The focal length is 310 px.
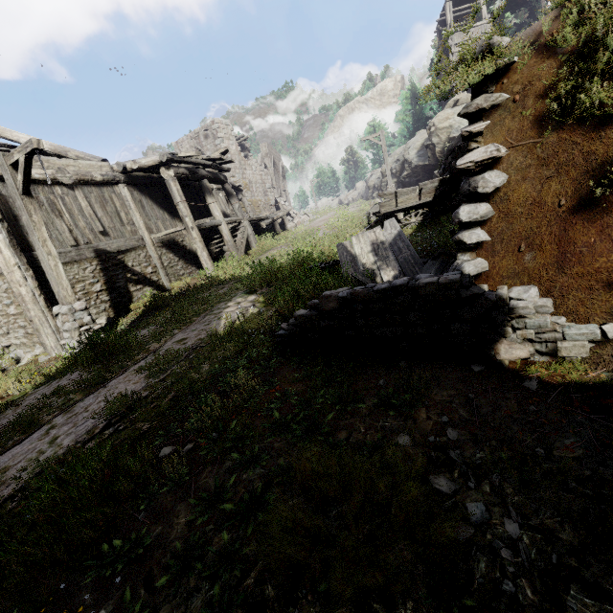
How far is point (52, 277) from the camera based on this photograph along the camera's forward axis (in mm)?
7480

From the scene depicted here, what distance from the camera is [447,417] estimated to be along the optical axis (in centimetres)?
268

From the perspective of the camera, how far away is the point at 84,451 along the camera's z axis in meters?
3.49

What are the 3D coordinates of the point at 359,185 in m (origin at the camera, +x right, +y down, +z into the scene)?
(10.42, -23.76, 60.09)

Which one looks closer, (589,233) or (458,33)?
(589,233)

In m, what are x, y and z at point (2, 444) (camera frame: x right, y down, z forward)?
(-4.21, 1.91, 4.24)

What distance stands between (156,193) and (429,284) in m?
14.2

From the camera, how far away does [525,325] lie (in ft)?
9.61

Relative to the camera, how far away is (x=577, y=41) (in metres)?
2.69

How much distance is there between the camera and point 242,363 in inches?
182

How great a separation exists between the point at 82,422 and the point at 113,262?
8.32m

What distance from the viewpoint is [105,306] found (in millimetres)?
10141

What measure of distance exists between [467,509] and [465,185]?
298cm

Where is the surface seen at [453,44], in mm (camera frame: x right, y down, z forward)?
(11970, -21327, 24953)

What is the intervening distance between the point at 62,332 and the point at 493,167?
952 centimetres

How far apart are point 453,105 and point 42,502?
26772mm

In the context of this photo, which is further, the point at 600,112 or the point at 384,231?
the point at 384,231

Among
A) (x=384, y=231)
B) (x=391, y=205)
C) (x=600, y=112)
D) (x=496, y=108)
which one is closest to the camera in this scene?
(x=600, y=112)

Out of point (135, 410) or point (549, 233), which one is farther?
point (135, 410)

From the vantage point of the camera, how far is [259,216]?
58.7 ft

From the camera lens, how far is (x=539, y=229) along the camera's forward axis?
117 inches

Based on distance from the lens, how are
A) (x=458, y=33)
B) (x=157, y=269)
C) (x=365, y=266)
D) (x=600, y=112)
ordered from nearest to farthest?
1. (x=600, y=112)
2. (x=365, y=266)
3. (x=157, y=269)
4. (x=458, y=33)

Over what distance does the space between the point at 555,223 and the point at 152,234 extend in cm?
1356
